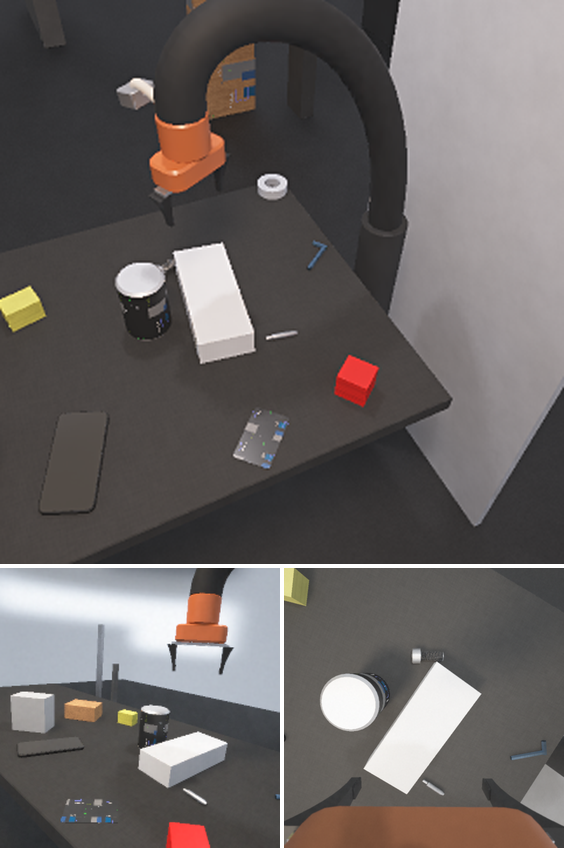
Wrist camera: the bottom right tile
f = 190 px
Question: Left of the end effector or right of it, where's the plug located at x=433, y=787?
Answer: right

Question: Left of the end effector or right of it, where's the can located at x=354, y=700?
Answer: left

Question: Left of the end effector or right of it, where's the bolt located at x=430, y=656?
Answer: right

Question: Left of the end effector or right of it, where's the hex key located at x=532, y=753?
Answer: right

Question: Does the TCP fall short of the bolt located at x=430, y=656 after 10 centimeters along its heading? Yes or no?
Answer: Yes.

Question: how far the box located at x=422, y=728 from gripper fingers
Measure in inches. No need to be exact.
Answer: 7

